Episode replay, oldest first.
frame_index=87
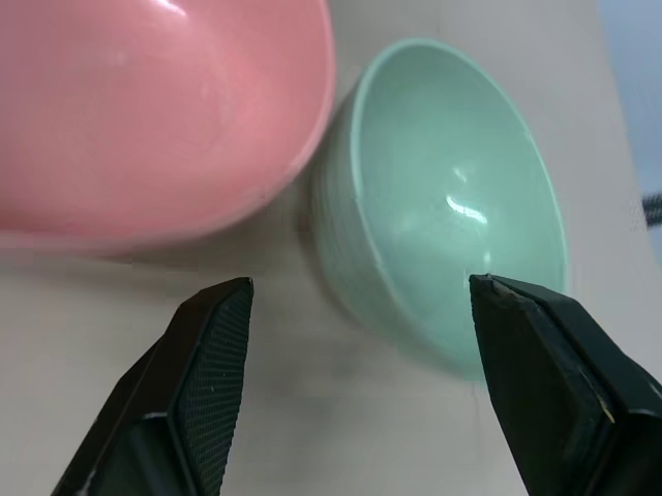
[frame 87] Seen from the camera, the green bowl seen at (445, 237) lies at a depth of 215 millimetres.
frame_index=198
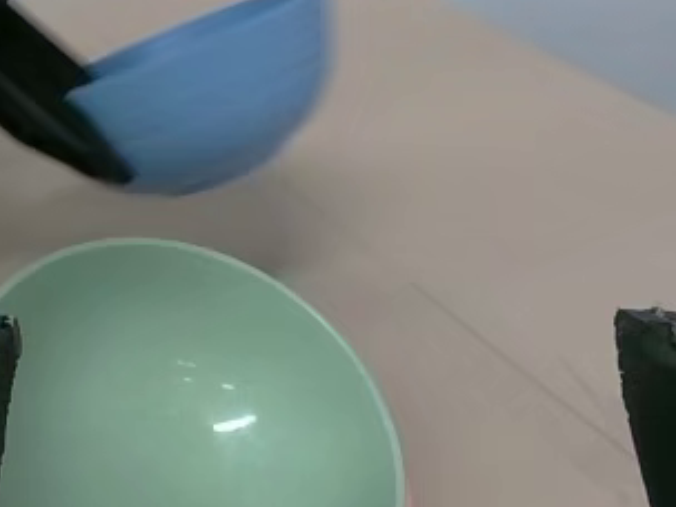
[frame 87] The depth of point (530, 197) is 216 millimetres.
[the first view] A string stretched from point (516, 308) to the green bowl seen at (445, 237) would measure 144 millimetres.
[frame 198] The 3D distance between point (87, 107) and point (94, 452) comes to 117 millimetres.
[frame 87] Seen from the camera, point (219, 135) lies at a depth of 159 millimetres.
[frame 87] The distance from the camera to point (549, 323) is 70 millimetres.
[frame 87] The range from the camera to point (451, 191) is 217 millimetres.
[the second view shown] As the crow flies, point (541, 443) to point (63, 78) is 235 millimetres.
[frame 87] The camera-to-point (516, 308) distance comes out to 75 millimetres.
